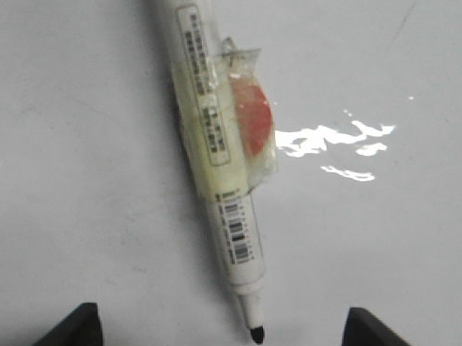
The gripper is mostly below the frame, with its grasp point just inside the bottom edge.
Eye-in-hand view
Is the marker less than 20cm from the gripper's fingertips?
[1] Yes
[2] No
[1]
